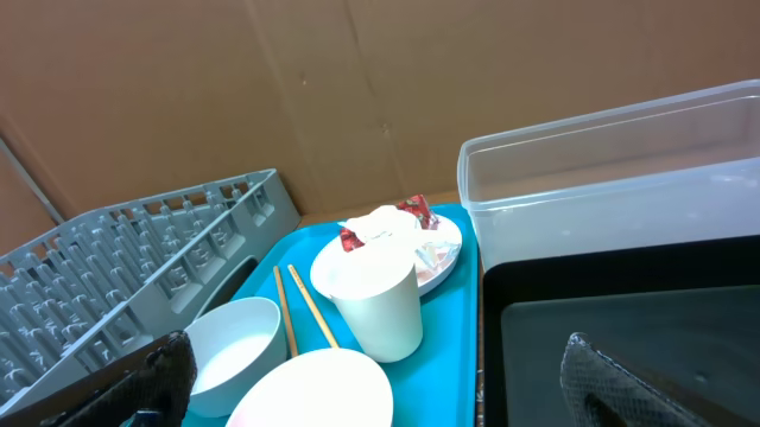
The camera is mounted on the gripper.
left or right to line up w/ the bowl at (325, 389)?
left
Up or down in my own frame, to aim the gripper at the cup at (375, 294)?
down
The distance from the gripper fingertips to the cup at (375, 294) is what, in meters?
0.21 meters
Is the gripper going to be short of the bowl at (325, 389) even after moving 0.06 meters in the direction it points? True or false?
true
